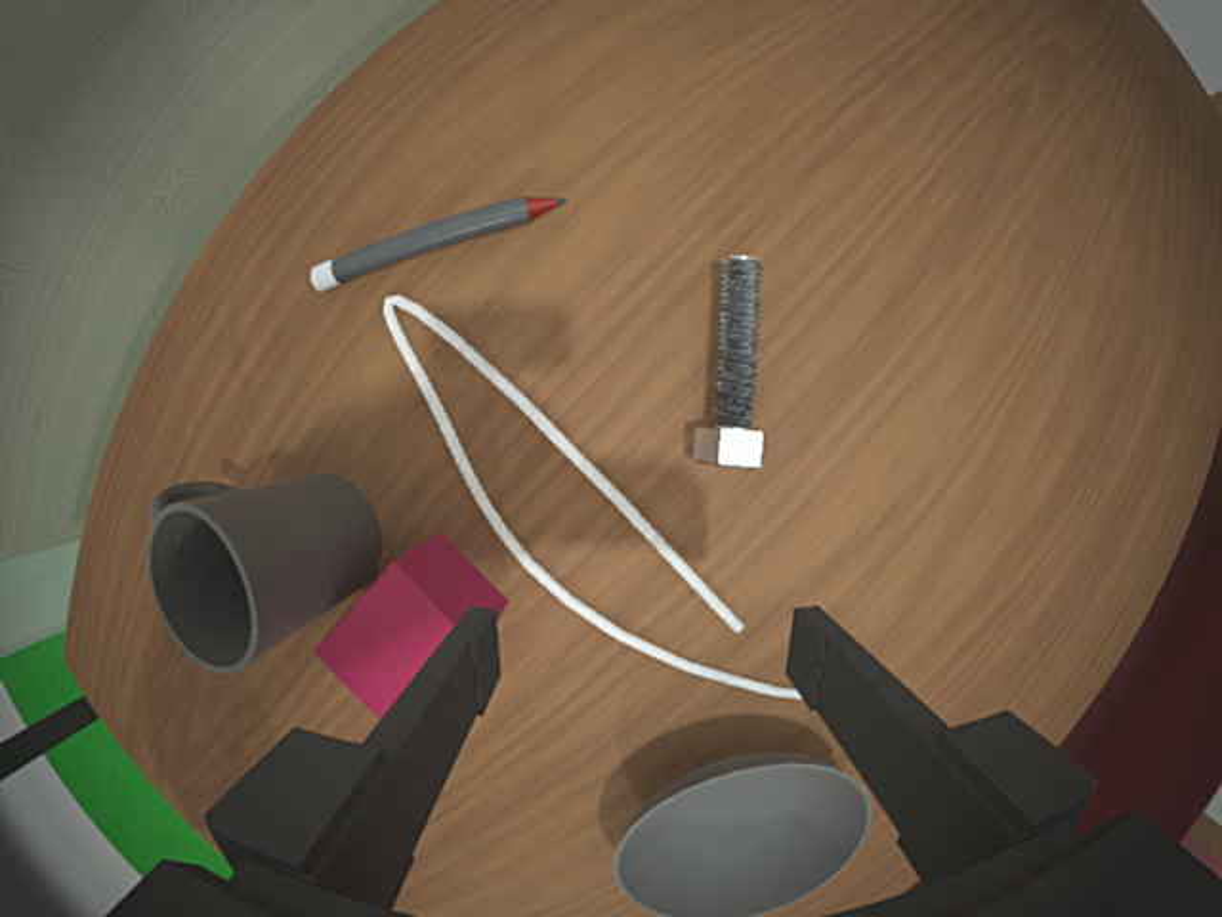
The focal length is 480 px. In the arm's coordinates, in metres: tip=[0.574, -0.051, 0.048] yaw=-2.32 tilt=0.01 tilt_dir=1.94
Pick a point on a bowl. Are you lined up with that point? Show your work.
Bowl: pixel (741, 837)
Spot straight below the gripper: (634, 554)
Error right in the image ≈ 0.079 m
Error up in the image ≈ -0.208 m
Image right, in the arm's axes = (cos(yaw), sin(yaw)) = (cos(-2.32), sin(-2.32)) = (-0.681, -0.732)
Image up, in the arm's axes = (-sin(yaw), cos(yaw)) = (0.732, -0.681)
Move = error right · image right + error up · image up = 0.079 · (-0.681, -0.732) + (-0.208) · (0.732, -0.681) = (-0.206, 0.084) m
New position = tip + move = (0.574, -0.051) + (-0.206, 0.084) = (0.368, 0.033) m
Length of the move = √((-0.206)² + 0.084²) = 0.222 m
Lined up (within 0.02 m)? 0.222 ≥ 0.02, so no
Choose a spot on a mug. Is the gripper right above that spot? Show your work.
Mug: pixel (275, 556)
Spot straight below the gripper: (634, 554)
Error right in the image ≈ -0.139 m
Error up in the image ≈ 0.017 m
Image right, in the arm's axes = (cos(yaw), sin(yaw)) = (cos(-2.32), sin(-2.32)) = (-0.681, -0.732)
Image up, in the arm's axes = (-sin(yaw), cos(yaw)) = (0.732, -0.681)
Move = error right · image right + error up · image up = -0.139 · (-0.681, -0.732) + 0.017 · (0.732, -0.681) = (0.107, 0.090) m
New position = tip + move = (0.574, -0.051) + (0.107, 0.090) = (0.681, 0.039) m
Length of the move = √(0.107² + 0.090²) = 0.140 m
Lined up (within 0.02 m)? 0.140 ≥ 0.02, so no
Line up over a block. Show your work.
Block: pixel (403, 621)
Spot straight below the gripper: (634, 554)
Error right in the image ≈ -0.098 m
Error up in the image ≈ -0.016 m
Image right, in the arm's axes = (cos(yaw), sin(yaw)) = (cos(-2.32), sin(-2.32)) = (-0.681, -0.732)
Image up, in the arm's axes = (-sin(yaw), cos(yaw)) = (0.732, -0.681)
Move = error right · image right + error up · image up = -0.098 · (-0.681, -0.732) + (-0.016) · (0.732, -0.681) = (0.055, 0.083) m
New position = tip + move = (0.574, -0.051) + (0.055, 0.083) = (0.629, 0.032) m
Length of the move = √(0.055² + 0.083²) = 0.100 m
Lined up to begin with (within 0.02 m)? 0.100 ≥ 0.02, so no
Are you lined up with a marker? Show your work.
Marker: pixel (432, 237)
Spot straight below the gripper: (634, 554)
Error right in the image ≈ -0.102 m
Error up in the image ≈ 0.160 m
Image right, in the arm's axes = (cos(yaw), sin(yaw)) = (cos(-2.32), sin(-2.32)) = (-0.681, -0.732)
Image up, in the arm's axes = (-sin(yaw), cos(yaw)) = (0.732, -0.681)
Move = error right · image right + error up · image up = -0.102 · (-0.681, -0.732) + 0.160 · (0.732, -0.681) = (0.187, -0.034) m
New position = tip + move = (0.574, -0.051) + (0.187, -0.034) = (0.761, -0.085) m
Length of the move = √(0.187² + (-0.034)²) = 0.190 m
Lined up (within 0.02 m)? 0.190 ≥ 0.02, so no
